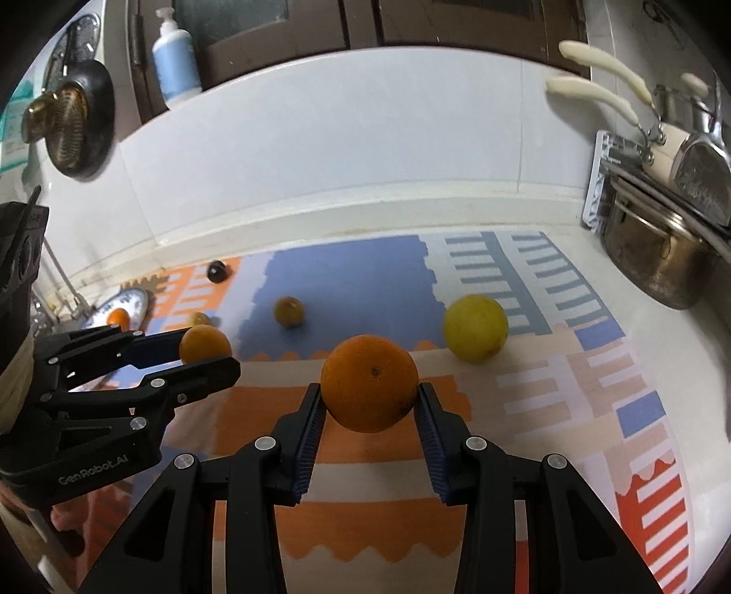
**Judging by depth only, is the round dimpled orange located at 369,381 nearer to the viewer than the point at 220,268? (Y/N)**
Y.

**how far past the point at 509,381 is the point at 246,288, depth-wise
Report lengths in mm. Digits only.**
123

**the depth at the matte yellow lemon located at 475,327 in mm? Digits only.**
176

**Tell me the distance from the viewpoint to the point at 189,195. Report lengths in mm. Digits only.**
325

